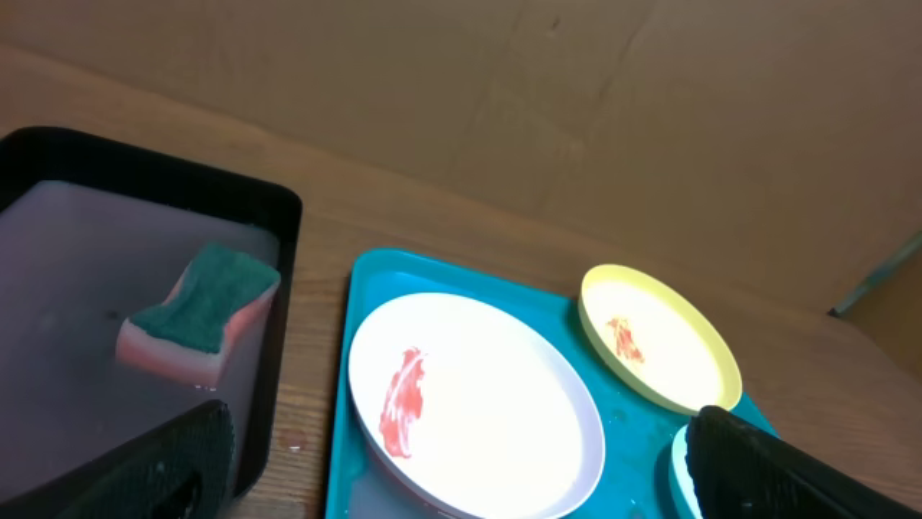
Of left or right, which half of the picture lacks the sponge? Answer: Right.
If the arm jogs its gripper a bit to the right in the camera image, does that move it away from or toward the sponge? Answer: Away from.
